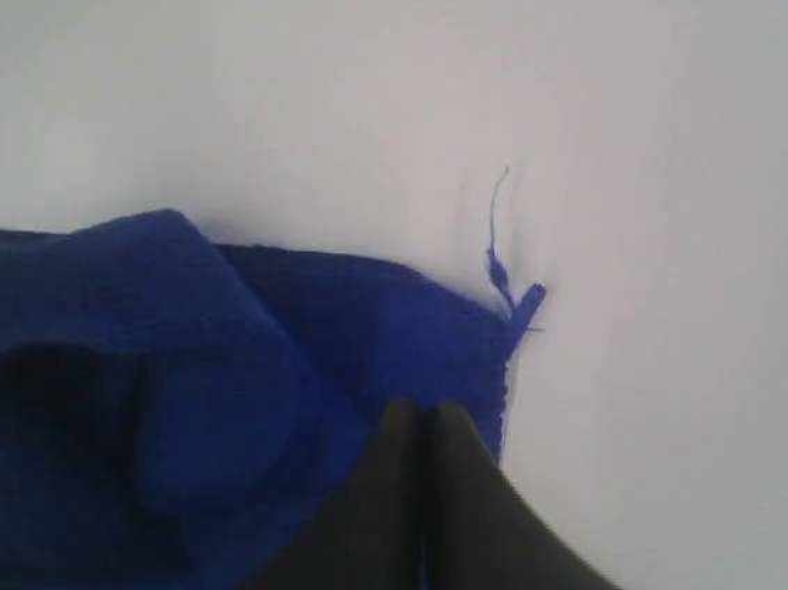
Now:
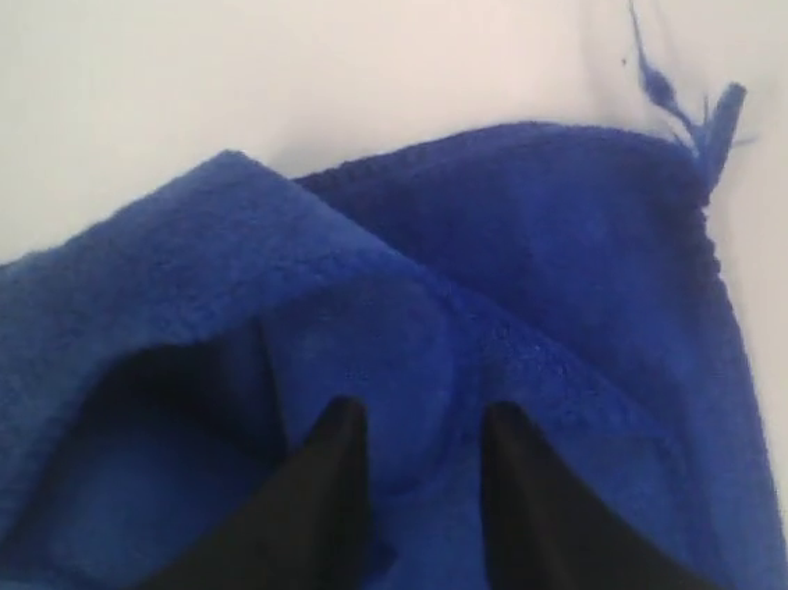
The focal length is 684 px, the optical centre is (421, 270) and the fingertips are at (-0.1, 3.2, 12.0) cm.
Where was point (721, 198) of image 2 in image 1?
[516, 359]
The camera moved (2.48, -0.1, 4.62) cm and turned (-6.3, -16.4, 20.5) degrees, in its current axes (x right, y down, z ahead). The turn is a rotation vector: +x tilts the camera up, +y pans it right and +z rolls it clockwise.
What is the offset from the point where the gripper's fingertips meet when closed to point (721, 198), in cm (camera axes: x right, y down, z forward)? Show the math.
Match in image 1: (516, 359)
Lens distortion: small, but the point shifts too little to triangulate reliably
Depth ≈ 14.6 cm
Right of the camera = (x − centre x) × depth / focal length = (721 − 421) × 14.6 / 684 = 6.4 cm
Down from the camera = (y − centre y) × depth / focal length = (198 − 270) × 14.6 / 684 = -1.5 cm
Offset = (right, down, depth) − fingertips = (6.4, -1.5, 14.6) − (-0.1, 3.2, 12.0) = (6.5, -4.7, 2.6) cm
Would the fingertips close on that exact spot? no
